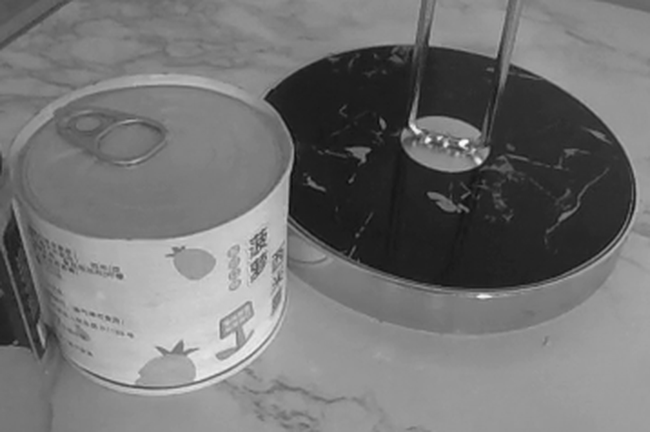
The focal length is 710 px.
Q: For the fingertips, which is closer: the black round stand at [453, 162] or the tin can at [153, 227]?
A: tin can
